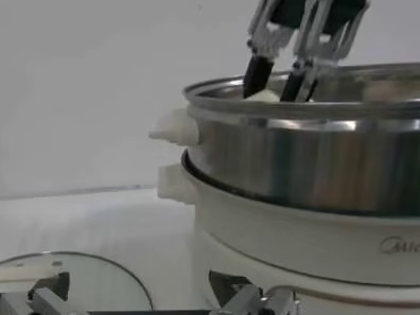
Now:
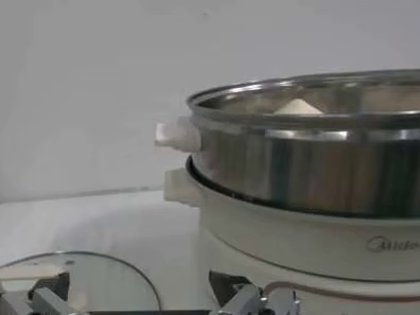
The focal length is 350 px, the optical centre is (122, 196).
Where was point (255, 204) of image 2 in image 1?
[256, 200]
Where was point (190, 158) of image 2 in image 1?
[186, 153]
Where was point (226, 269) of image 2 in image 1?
[225, 270]
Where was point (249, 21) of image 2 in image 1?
[246, 13]
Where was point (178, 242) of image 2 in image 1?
[171, 242]
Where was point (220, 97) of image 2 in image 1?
[218, 89]
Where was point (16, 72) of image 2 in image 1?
[3, 63]
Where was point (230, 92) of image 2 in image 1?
[229, 85]
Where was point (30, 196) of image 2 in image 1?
[17, 194]
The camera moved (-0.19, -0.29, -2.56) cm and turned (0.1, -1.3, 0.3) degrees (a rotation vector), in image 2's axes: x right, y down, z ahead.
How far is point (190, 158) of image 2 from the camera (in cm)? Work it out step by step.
Same point in image 1: (186, 153)
Lens distortion: small
Corrected for the turn = (186, 153) rotated by (-0.1, 1.3, -0.3) degrees = (194, 153)
Disparity in y = 153 - 158 = -5 px, too small to triangulate
Estimated depth ≈ 40.0 cm
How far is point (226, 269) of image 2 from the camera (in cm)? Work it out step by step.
Same point in image 1: (225, 270)
Lens distortion: small
Corrected for the turn = (225, 270) rotated by (-0.1, 1.3, -0.3) degrees = (234, 271)
Disparity in x = 234 - 226 = 8 px, too small to triangulate
Estimated depth ≈ 34.4 cm
